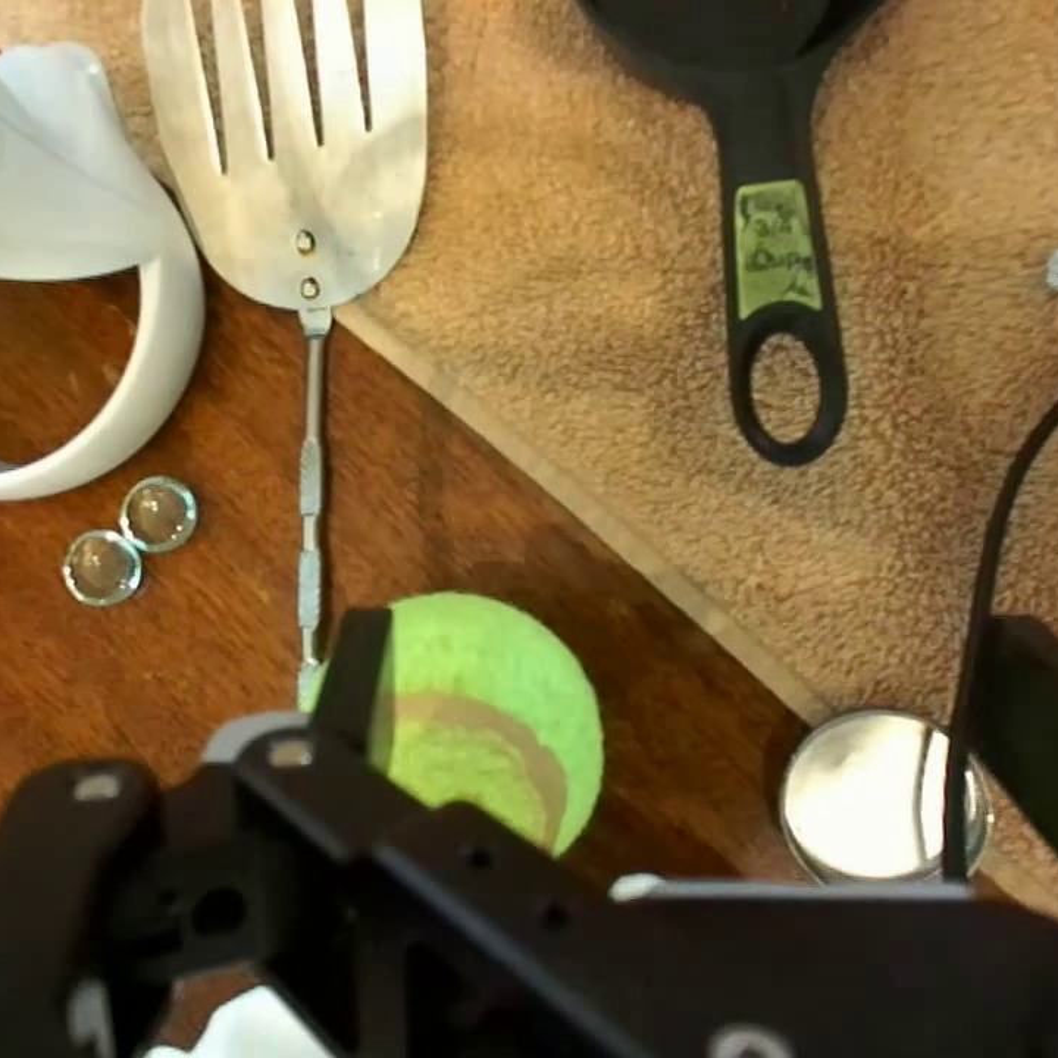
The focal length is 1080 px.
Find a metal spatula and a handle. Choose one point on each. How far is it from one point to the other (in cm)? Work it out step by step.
Metal spatula: pixel (299, 200), depth ≈ 26.1 cm
Handle: pixel (782, 303), depth ≈ 22.1 cm
Gap across the image ≈ 11.1 cm
Depth gap = 26.1 − 22.1 = 4.0 cm
Total distance = √(gap across the image² + depth gap²) = √(11.1² + 4.0²) = 11.8 cm
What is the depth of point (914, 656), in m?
0.24
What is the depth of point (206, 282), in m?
0.28
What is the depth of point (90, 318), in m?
0.28
